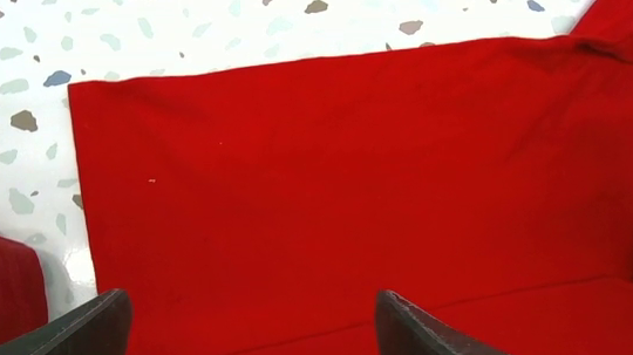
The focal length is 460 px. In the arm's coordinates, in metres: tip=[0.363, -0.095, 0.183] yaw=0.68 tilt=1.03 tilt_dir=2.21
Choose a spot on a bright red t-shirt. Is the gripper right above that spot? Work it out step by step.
Bright red t-shirt: pixel (339, 197)
Where the gripper would land: (243, 305)
Error right in the image ≈ 0.068 m
Error up in the image ≈ 0.078 m
Image right, in the arm's axes = (cos(yaw), sin(yaw)) = (cos(0.68), sin(0.68)) = (0.778, 0.629)
Image up, in the arm's axes = (-sin(yaw), cos(yaw)) = (-0.629, 0.778)
Move = error right × image right + error up × image up = 0.068 × (0.778, 0.629) + 0.078 × (-0.629, 0.778) = (0.004, 0.103) m
New position = tip + move = (0.363, -0.095) + (0.004, 0.103) = (0.367, 0.008) m
Distance to move = √(0.004² + 0.103²) = 0.103 m
Lined up (within 0.02 m)? 0.103 ≥ 0.02, so no
